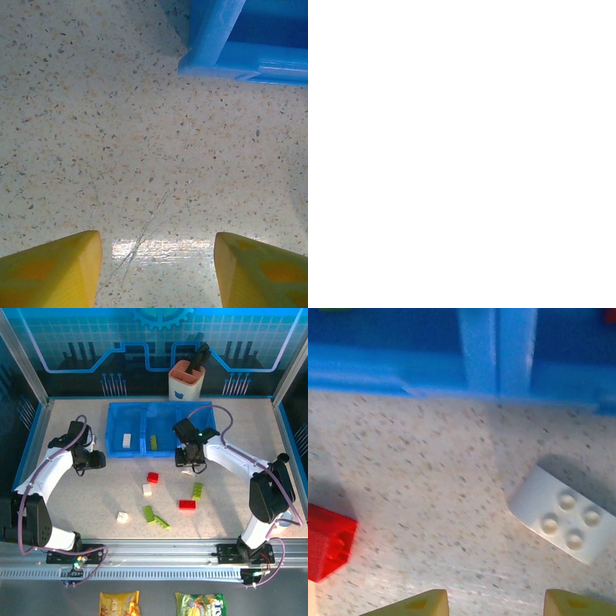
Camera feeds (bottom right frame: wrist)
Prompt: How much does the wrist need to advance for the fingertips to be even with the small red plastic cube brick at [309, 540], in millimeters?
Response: 72

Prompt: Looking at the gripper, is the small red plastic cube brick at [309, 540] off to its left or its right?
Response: left

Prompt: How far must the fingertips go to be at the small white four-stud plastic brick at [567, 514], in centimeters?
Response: 8

